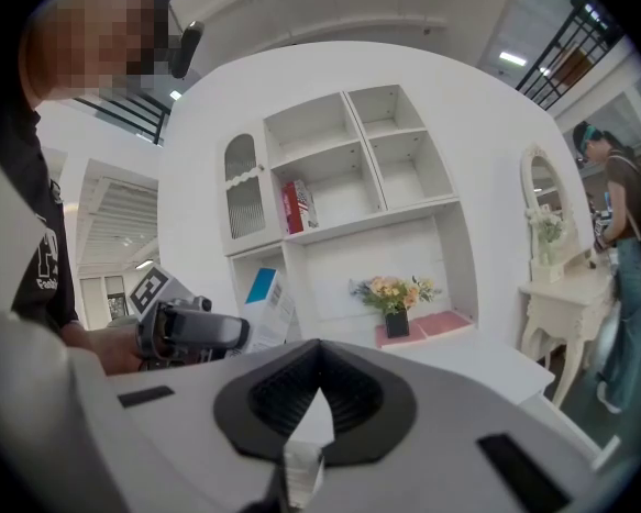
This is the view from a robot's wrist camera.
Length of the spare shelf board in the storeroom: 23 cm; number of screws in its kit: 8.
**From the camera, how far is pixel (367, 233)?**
about 31.9 inches

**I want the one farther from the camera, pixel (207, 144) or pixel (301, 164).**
pixel (207, 144)

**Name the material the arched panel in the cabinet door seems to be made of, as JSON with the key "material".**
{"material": "ribbed glass"}

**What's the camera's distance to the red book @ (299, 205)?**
about 27.6 inches

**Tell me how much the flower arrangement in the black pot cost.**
I can't tell what the flower arrangement cost from the photo.

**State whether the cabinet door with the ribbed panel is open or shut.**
Shut

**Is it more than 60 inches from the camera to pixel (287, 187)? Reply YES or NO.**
NO

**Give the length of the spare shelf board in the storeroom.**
The spare shelf board in the storeroom is 23 cm long.

